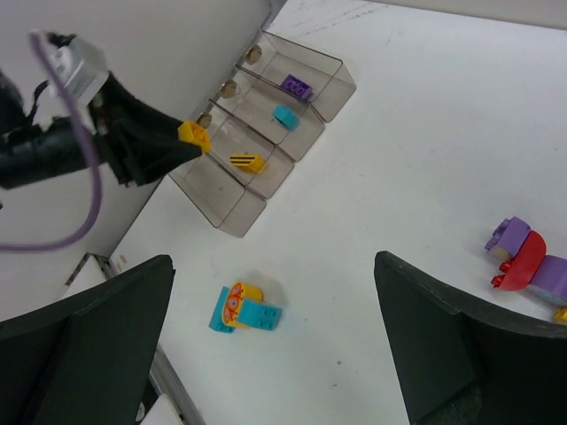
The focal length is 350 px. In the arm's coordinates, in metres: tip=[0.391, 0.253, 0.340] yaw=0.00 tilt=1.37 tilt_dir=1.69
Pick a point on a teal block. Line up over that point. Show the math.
Teal block: at (254, 314)
Going straight down, the gripper lands at: (421, 338)
Gap right in the image ≈ -0.194 m
Gap up in the image ≈ 0.039 m
Image right, in the arm's axes = (cos(yaw), sin(yaw)) = (cos(0.00), sin(0.00)) = (1.000, 0.000)
Image up, in the arm's axes = (-sin(yaw), cos(yaw)) = (0.000, 1.000)
Move = gap right × image right + gap up × image up = -0.194 × (1.000, 0.000) + 0.039 × (0.000, 1.000) = (-0.194, 0.039) m
Target = tip + move = (0.391, 0.253) + (-0.194, 0.039) = (0.197, 0.292) m
Distance to move = √((-0.194)² + 0.039²) = 0.198 m
Lined up before moving (within 0.02 m)? 0.198 ≥ 0.02, so no
